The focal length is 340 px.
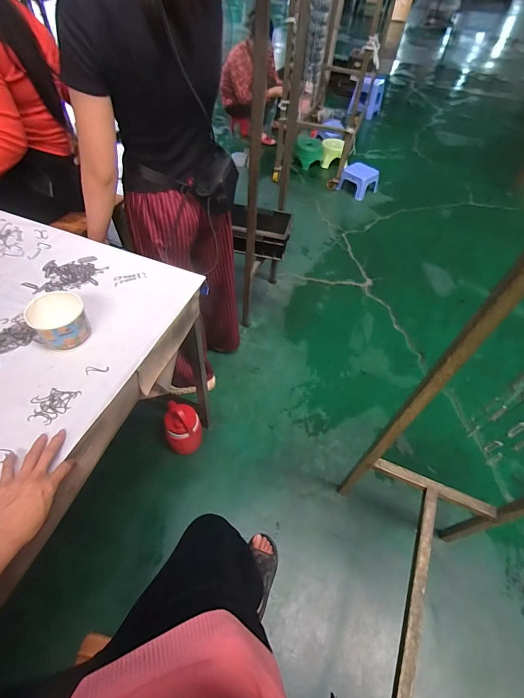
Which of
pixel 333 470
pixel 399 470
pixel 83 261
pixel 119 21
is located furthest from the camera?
pixel 333 470

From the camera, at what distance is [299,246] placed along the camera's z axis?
2.13 m

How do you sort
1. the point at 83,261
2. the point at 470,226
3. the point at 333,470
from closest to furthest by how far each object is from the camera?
1. the point at 83,261
2. the point at 333,470
3. the point at 470,226

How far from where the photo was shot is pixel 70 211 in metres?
1.14

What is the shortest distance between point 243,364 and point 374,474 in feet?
2.37

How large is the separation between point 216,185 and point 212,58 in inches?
9.35

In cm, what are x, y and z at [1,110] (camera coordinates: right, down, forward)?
(-65.9, -60.4, 86.2)

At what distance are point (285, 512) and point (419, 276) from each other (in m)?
1.56

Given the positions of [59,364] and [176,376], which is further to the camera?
[176,376]

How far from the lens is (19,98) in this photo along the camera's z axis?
34.76 inches

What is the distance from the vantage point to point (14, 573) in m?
0.48

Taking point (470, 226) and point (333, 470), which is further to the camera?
point (470, 226)

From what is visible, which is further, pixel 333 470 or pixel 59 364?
pixel 333 470

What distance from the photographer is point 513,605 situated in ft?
3.45

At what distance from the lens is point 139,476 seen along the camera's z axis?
46.58 inches

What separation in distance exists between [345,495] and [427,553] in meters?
0.40

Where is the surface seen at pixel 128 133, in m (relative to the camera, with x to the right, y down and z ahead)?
(-0.289, -0.466, 0.737)

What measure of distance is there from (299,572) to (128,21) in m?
1.40

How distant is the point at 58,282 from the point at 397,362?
1422 millimetres

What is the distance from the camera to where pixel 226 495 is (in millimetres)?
1220

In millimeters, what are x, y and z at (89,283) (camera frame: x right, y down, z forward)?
(-376, -144, 744)

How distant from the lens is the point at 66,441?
1.714ft

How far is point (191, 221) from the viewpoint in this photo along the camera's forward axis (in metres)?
0.90
